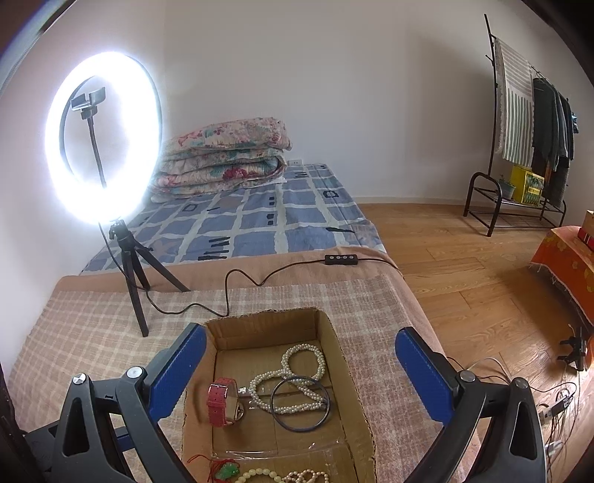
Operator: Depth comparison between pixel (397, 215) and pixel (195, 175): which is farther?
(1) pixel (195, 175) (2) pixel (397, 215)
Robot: 2
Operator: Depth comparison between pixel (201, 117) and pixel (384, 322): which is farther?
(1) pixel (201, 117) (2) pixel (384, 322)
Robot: 1
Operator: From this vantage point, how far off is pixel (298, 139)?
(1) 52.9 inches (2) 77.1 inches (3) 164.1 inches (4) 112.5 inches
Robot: 1
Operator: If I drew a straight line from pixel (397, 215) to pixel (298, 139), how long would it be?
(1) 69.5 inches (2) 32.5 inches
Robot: 2
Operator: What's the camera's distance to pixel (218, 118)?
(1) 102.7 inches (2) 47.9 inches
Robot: 2
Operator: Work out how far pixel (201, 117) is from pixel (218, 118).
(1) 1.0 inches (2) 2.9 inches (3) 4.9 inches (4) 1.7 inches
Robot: 3
